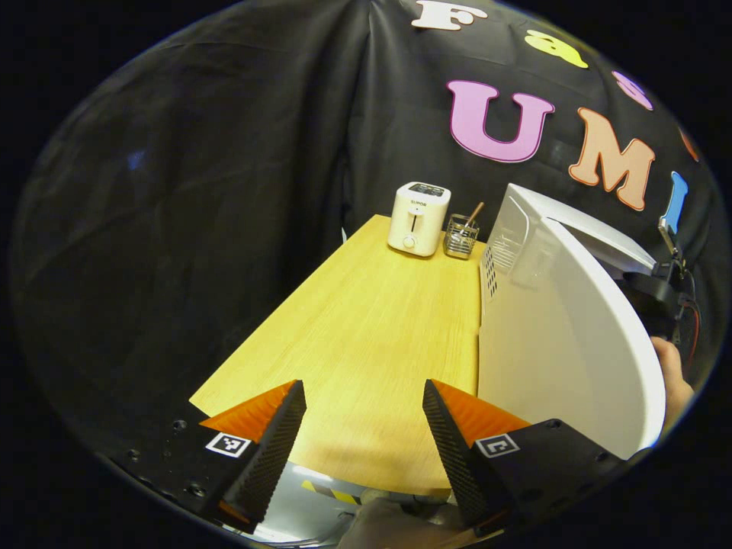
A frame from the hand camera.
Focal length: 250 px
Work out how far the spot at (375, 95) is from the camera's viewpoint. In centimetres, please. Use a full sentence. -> The spot at (375, 95) appears at a camera distance of 59.8 cm.
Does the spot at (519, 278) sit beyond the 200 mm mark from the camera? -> Yes.
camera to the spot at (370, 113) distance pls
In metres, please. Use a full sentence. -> The estimated depth of the spot at (370, 113) from the camera is 0.638 m.
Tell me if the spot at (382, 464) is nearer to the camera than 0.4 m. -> Yes.
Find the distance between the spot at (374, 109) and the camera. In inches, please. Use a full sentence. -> Along the camera's viewing axis, the spot at (374, 109) is 24.7 in out.
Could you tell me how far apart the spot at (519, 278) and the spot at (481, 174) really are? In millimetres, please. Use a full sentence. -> A straight line from the spot at (519, 278) to the spot at (481, 174) would be 532 mm long.
